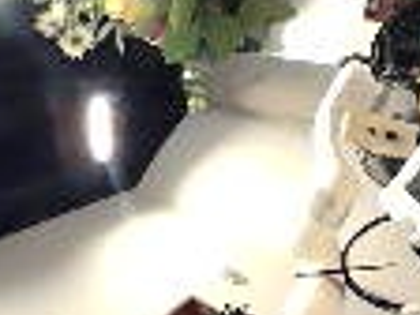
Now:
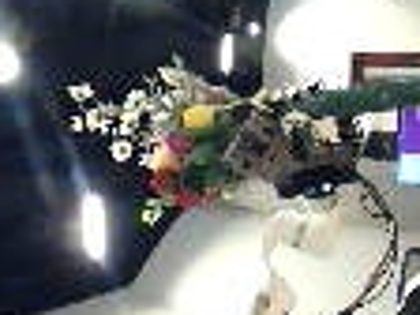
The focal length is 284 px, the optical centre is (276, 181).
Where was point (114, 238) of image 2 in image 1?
[120, 139]
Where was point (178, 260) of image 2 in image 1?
[179, 168]
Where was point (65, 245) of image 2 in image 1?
[67, 151]
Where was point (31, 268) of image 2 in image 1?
[35, 176]
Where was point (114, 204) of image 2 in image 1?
[119, 106]
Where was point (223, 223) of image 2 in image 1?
[226, 127]
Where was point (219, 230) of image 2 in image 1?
[222, 134]
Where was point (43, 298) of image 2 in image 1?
[47, 206]
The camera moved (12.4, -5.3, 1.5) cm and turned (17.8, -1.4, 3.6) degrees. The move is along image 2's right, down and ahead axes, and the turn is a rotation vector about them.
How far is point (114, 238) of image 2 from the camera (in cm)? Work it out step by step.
Same point in image 1: (120, 139)
Lens distortion: too large to triangulate
Estimated depth ≈ 290.6 cm
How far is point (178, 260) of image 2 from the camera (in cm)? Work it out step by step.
Same point in image 1: (179, 168)
Lens distortion: too large to triangulate
Estimated depth ≈ 299.9 cm
